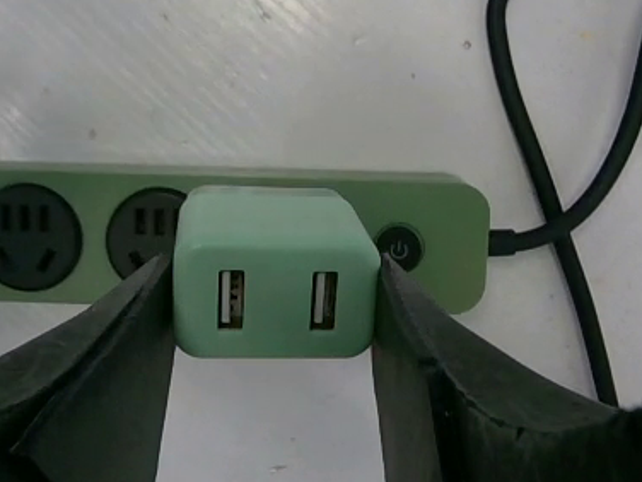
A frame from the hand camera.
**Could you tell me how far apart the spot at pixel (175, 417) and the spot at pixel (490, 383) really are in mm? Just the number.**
208

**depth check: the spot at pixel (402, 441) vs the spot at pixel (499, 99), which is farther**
spot at pixel (499, 99)

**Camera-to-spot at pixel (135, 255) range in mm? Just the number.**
223

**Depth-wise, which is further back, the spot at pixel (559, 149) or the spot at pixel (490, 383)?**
spot at pixel (559, 149)

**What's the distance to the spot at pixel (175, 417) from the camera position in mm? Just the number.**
268

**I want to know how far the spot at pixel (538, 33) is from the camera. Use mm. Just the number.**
245

